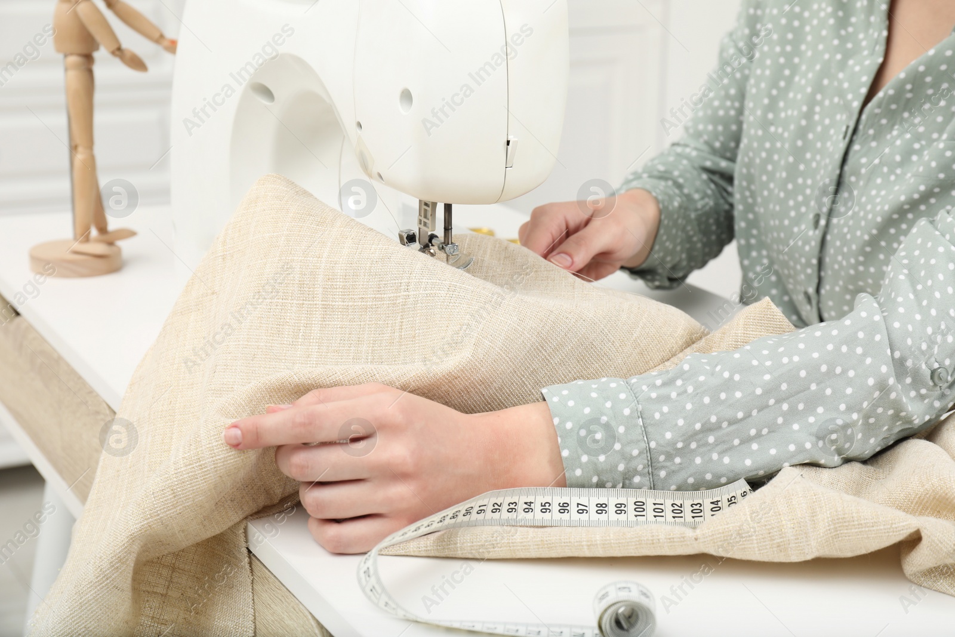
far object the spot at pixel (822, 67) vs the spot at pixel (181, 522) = the spot at pixel (822, 67)
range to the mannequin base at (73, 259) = 1046 mm
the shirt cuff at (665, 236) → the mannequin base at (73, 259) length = 487 mm
